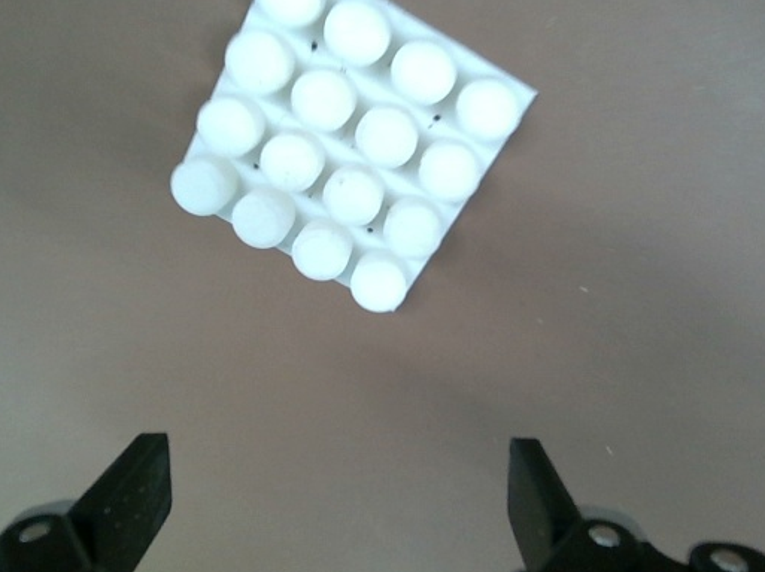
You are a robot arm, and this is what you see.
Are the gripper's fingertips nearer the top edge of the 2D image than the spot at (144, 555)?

Yes.

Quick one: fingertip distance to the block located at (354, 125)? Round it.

15 cm in a straight line.

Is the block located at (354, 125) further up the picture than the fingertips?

Yes.

